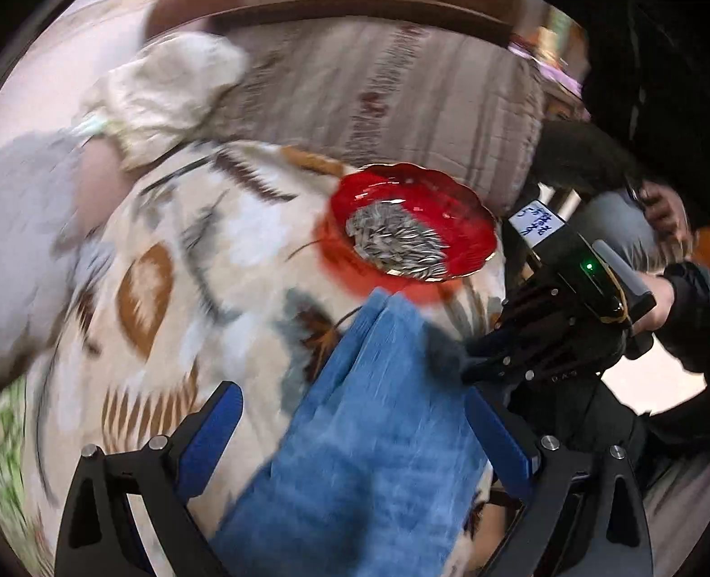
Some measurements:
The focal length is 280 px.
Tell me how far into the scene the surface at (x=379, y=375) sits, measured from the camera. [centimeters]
It's about 21.4 cm away.
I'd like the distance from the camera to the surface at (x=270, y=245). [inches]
12.8 in or so.
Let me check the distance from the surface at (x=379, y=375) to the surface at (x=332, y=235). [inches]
Somewhere around 7.2 in.
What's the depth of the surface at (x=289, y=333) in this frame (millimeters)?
It's 258 mm away.
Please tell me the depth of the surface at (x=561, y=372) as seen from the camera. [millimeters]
143 mm or so.
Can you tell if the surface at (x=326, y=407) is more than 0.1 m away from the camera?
yes
